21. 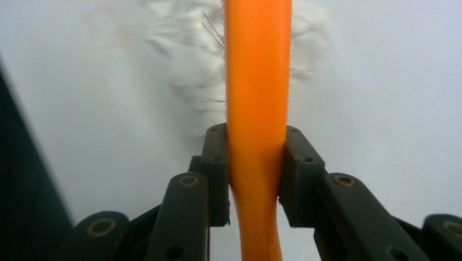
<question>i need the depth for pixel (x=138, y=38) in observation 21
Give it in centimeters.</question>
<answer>22.7</answer>
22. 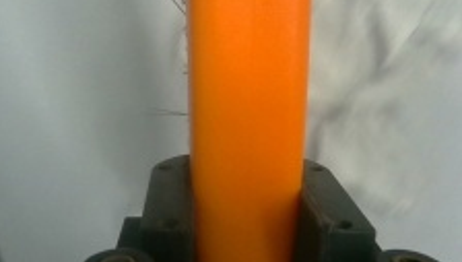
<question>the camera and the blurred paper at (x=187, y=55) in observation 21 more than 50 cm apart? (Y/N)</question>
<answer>N</answer>
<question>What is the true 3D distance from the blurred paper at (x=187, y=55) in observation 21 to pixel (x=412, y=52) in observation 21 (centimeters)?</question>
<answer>23.6</answer>
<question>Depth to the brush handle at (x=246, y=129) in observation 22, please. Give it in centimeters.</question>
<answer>8.4</answer>
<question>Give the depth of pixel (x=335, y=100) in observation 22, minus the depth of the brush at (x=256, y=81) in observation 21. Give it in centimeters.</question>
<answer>13.9</answer>
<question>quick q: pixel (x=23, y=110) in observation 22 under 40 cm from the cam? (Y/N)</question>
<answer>Y</answer>
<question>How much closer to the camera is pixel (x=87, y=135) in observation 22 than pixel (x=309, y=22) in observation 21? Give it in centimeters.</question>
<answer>3.6</answer>
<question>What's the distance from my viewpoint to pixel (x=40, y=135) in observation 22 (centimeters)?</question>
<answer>20.7</answer>
